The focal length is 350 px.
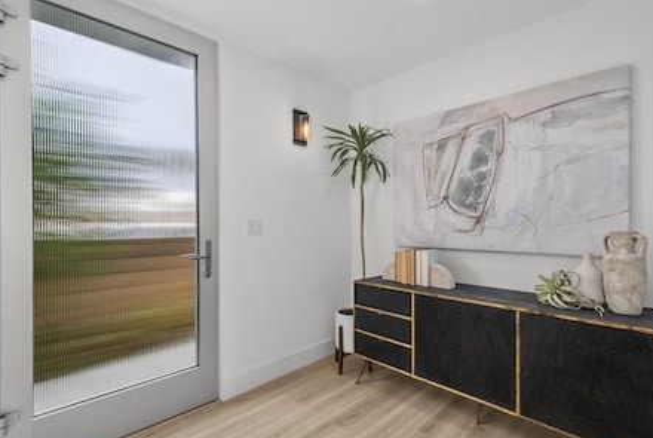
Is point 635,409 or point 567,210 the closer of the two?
point 635,409

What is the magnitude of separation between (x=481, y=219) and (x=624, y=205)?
2.71 ft

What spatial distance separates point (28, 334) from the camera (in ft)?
6.33

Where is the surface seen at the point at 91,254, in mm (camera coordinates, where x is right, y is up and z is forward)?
(-1271, -199, 2122)

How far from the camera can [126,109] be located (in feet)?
7.44

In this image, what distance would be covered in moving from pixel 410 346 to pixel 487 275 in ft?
2.43

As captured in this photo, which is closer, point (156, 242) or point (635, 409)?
point (635, 409)

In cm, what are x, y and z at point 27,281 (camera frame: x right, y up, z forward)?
(-144, -31, 193)

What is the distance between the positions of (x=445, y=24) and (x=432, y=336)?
2.05 m

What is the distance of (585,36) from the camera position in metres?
1.95

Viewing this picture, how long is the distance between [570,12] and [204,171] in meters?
2.56

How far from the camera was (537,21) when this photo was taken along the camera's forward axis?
7.08 feet

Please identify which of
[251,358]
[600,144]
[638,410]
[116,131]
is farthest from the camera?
[251,358]

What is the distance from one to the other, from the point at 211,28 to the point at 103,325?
198 centimetres

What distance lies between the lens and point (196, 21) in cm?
244

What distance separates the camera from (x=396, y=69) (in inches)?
116

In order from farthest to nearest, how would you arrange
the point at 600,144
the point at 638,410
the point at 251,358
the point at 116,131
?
1. the point at 251,358
2. the point at 116,131
3. the point at 600,144
4. the point at 638,410

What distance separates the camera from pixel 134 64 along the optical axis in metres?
2.32

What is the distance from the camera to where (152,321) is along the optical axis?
2.35 m

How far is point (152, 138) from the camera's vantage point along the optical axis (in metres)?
2.36

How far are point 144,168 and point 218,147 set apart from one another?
0.50 m

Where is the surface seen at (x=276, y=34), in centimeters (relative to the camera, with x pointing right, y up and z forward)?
(-32, 129, 255)
